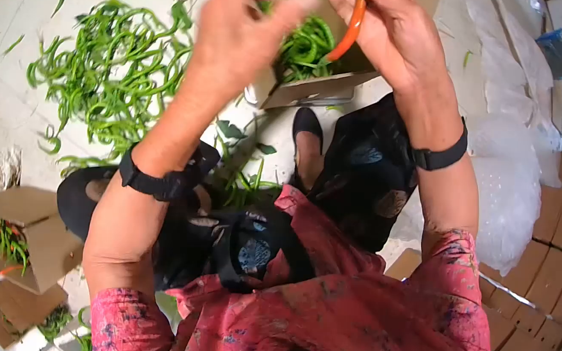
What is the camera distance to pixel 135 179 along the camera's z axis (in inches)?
7.89

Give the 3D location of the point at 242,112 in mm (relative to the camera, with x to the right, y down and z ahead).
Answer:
(-107, -175, 713)

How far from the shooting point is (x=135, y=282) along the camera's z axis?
23.0 centimetres

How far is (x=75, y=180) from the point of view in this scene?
304 mm

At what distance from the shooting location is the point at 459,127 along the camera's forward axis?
0.705ft

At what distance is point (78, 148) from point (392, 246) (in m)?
1.122

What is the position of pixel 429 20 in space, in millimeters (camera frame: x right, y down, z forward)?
(131, -118, 164)

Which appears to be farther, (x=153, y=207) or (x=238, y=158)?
(x=238, y=158)

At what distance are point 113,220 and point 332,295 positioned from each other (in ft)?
0.826

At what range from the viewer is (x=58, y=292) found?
0.716 metres

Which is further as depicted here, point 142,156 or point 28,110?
point 28,110

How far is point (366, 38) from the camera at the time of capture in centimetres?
21.2

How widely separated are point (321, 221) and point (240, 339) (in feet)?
0.853

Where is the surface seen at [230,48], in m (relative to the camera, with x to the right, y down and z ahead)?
(-0.034, -0.089, 0.167)

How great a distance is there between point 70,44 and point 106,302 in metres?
0.873

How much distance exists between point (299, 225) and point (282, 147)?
36.0 cm

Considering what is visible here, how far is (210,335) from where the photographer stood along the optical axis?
22.9 centimetres

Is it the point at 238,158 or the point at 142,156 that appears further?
the point at 238,158

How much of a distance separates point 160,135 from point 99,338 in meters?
0.208

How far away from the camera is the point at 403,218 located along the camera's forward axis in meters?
0.470

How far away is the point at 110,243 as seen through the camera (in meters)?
0.221

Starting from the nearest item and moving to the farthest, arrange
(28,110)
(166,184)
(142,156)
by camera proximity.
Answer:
(142,156) → (166,184) → (28,110)

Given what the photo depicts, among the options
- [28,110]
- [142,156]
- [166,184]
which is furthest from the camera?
[28,110]
